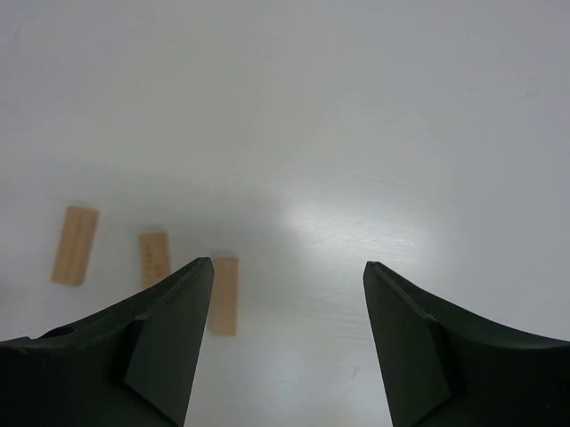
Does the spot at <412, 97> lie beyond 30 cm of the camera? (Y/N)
Y
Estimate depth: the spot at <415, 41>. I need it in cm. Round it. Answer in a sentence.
The estimated depth of the spot at <415, 41> from the camera is 37 cm.
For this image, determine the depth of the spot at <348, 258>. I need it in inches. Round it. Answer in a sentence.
The range from the camera to the spot at <348, 258> is 14 in.
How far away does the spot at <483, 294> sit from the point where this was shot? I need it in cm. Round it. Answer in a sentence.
In this image, the depth of the spot at <483, 294> is roughly 37 cm.
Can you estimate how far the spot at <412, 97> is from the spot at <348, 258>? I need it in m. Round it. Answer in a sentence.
From the spot at <348, 258> to the spot at <412, 97> it is 0.18 m.
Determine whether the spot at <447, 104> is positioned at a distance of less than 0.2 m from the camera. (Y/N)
N
